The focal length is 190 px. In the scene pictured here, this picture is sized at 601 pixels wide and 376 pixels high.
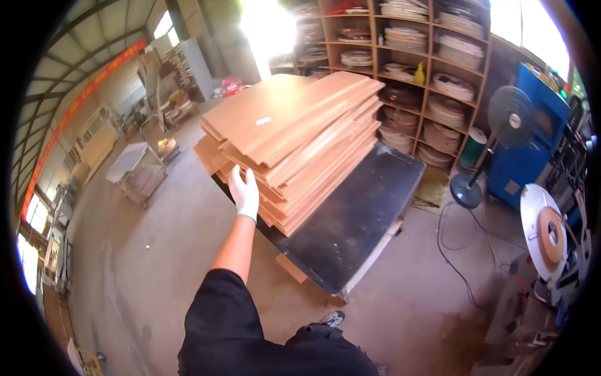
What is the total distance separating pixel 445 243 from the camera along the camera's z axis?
4.514 feet

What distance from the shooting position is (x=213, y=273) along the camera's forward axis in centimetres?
33.0

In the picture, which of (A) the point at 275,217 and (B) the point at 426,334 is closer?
(A) the point at 275,217

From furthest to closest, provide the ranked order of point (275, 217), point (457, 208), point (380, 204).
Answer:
point (457, 208) → point (380, 204) → point (275, 217)

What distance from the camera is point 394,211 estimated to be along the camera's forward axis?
0.87 meters

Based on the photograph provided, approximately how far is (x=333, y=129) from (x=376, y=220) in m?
0.46

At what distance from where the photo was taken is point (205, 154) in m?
1.03

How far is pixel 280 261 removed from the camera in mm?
1314

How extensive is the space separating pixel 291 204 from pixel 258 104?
55.8 centimetres

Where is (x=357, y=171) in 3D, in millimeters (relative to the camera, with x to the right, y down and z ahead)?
(289, -71, 1050)

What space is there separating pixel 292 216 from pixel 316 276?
283 millimetres

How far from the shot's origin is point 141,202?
1908mm

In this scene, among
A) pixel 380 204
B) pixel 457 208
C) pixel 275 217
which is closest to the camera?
pixel 275 217

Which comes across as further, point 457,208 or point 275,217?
point 457,208

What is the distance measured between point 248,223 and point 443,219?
1.80m

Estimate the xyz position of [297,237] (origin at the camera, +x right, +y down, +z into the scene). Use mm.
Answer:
(-40, 244, 867)

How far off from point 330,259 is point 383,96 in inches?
55.57

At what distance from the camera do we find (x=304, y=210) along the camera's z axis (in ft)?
2.89

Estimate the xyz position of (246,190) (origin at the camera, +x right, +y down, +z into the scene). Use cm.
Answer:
(-16.5, 1.6, 52.4)

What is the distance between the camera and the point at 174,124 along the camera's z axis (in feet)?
10.59

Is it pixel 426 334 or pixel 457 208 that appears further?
pixel 457 208

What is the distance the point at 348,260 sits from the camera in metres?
0.76

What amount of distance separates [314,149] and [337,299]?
111.7cm
